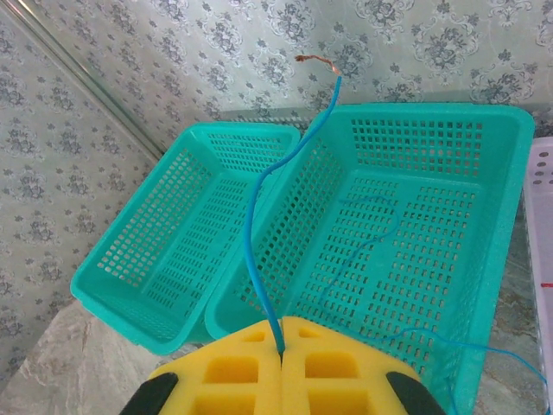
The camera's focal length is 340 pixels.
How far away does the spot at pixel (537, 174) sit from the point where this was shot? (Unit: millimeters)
378 millimeters
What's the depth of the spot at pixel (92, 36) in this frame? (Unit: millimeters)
599 millimeters
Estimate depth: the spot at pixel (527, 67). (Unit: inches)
14.1 inches
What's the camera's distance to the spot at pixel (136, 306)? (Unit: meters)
0.510 meters
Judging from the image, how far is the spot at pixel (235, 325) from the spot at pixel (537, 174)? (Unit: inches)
15.0 inches
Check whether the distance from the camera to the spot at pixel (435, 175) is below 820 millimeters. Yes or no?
Yes
